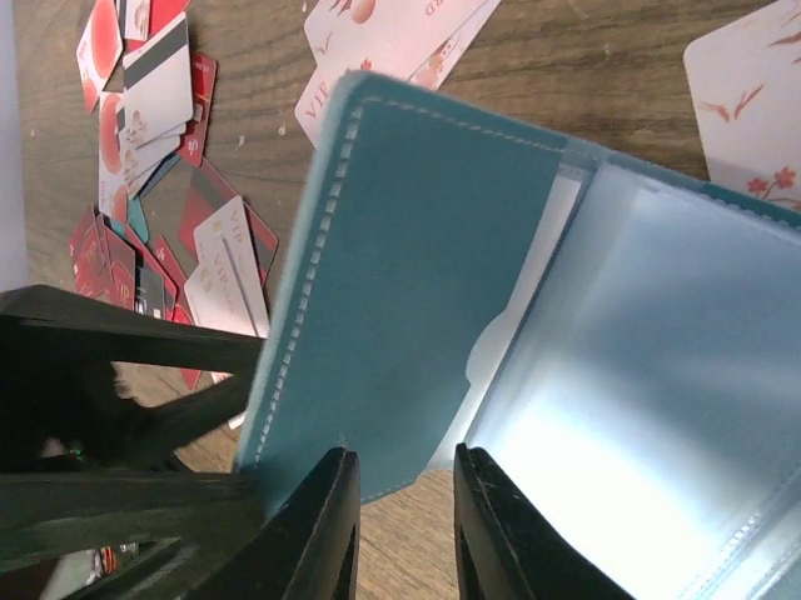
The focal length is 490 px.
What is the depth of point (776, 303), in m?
0.097
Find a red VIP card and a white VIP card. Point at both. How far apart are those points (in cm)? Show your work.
Red VIP card: at (204, 68), depth ≈ 24.6 cm
White VIP card: at (157, 78), depth ≈ 27.5 cm
Gap across the image ≈ 4.0 cm
Depth gap = 27.5 - 24.6 = 2.9 cm
Total distance = √(gap across the image² + depth gap²) = √(4.0² + 2.9²) = 4.9 cm
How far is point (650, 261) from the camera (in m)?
0.112
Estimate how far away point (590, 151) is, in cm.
11.1
